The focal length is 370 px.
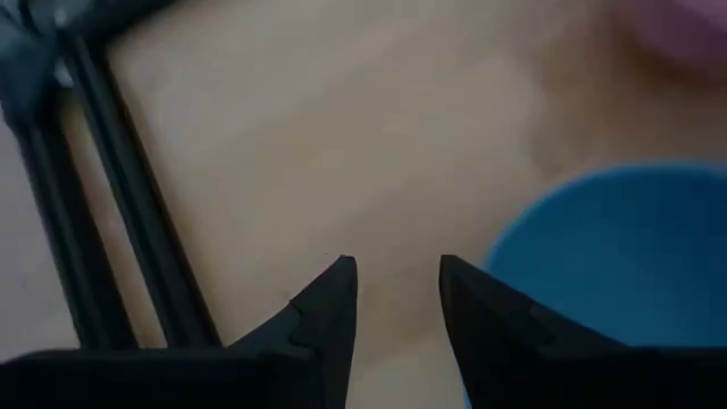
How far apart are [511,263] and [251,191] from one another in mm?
175

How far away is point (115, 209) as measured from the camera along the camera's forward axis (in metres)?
0.263

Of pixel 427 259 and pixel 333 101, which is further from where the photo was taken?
pixel 333 101

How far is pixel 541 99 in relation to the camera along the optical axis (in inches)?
9.01

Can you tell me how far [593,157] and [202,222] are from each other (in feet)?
0.841

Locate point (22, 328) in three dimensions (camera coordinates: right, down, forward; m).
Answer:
(-0.244, 0.086, 0.258)

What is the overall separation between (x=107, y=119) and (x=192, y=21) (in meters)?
0.100

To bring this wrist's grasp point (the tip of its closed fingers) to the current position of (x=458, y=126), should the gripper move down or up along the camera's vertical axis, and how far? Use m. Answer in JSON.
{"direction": "up", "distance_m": 0.071}

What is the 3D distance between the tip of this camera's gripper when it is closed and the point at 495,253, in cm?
6.1

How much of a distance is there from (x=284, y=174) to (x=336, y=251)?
0.065 metres

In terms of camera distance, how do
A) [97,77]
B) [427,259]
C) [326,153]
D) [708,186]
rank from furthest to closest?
[97,77] → [326,153] → [427,259] → [708,186]

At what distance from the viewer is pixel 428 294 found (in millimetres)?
223

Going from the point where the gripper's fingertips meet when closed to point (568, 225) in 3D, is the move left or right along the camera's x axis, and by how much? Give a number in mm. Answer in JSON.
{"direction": "right", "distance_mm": 81}

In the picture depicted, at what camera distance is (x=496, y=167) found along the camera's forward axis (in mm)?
227

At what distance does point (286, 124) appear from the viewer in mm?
257

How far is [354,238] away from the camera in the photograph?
0.775ft

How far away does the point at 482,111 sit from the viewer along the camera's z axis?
9.23 inches

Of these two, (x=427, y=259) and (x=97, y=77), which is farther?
(x=97, y=77)

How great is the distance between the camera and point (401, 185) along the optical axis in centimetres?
23.6

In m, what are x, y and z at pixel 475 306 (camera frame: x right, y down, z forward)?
(0.024, 0.021, 0.079)

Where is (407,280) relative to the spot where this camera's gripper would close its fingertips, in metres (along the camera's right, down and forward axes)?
(0.015, 0.025, 0.117)

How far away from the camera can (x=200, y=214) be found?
0.846 feet

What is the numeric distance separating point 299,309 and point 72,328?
265mm

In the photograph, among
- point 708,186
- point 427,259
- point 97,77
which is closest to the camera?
point 708,186

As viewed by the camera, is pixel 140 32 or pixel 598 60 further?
pixel 140 32

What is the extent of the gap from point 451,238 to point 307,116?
0.419 ft

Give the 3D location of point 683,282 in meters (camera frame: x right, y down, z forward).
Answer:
(0.153, 0.036, 0.176)
